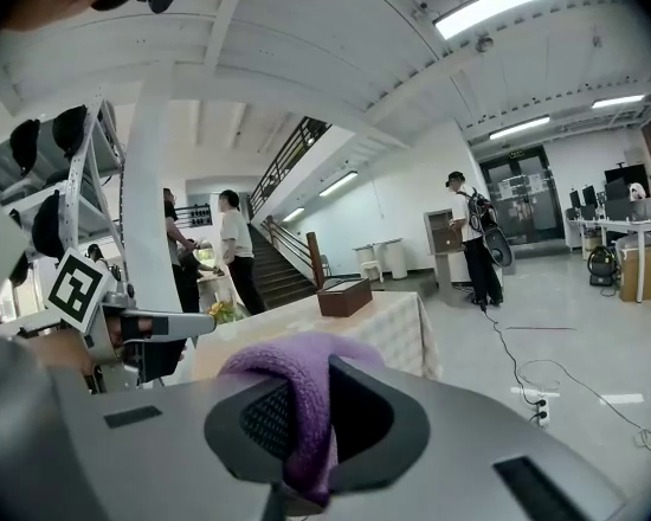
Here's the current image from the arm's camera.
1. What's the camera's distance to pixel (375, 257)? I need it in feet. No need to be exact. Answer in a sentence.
The depth of pixel (375, 257) is 12 feet.
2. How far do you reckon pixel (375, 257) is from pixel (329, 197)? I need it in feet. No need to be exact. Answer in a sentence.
The segment joining pixel (375, 257) and pixel (329, 197) has a length of 7 feet.
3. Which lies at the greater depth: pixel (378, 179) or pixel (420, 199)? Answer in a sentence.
Checking pixel (378, 179) against pixel (420, 199), the farther from the camera turns out to be pixel (378, 179).
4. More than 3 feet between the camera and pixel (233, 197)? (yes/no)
yes
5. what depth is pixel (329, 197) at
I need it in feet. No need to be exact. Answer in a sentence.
From the lens, pixel (329, 197) is about 16 feet away.
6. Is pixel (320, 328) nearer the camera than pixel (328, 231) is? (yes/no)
yes
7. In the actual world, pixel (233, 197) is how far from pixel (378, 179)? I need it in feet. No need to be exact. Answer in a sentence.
The straight-line distance between pixel (233, 197) and pixel (378, 179) is 10 feet.
